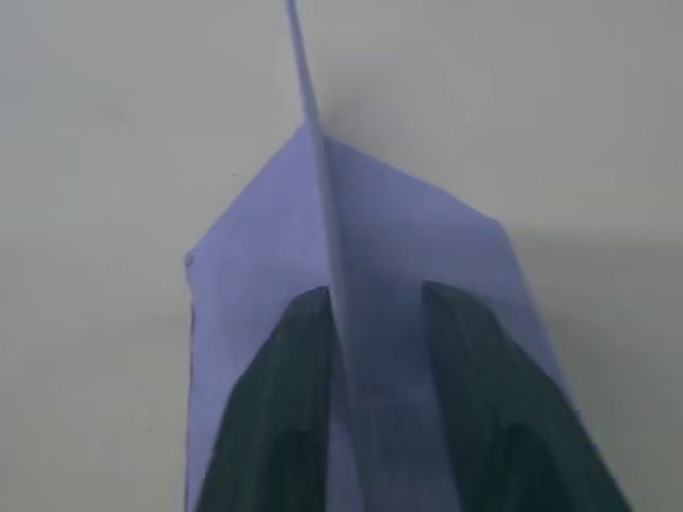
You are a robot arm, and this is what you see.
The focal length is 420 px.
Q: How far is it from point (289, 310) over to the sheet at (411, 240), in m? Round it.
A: about 0.04 meters
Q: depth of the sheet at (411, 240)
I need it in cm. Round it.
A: about 11 centimeters
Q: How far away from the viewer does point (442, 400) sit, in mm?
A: about 75 millimeters
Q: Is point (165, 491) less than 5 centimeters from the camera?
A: nope
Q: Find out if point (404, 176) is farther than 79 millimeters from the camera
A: yep
